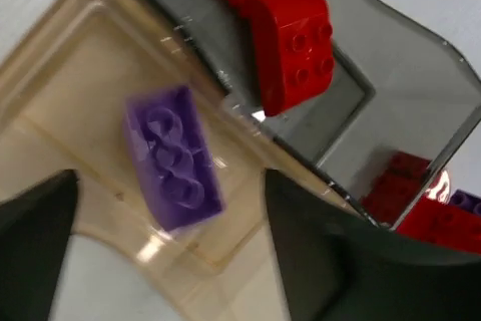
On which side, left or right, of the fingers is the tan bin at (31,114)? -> Confirmed: left.
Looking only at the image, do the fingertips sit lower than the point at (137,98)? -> Yes.
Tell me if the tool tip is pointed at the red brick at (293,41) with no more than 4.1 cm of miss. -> no
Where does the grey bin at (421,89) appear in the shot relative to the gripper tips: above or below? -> The grey bin at (421,89) appears above the gripper tips in the shot.
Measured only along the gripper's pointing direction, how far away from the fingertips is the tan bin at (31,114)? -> Still 43 mm.
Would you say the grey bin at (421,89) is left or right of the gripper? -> From what I can see, right.
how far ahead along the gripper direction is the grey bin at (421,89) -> It's 89 mm.
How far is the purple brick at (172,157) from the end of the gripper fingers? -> The fingertips are 17 mm from the purple brick at (172,157).
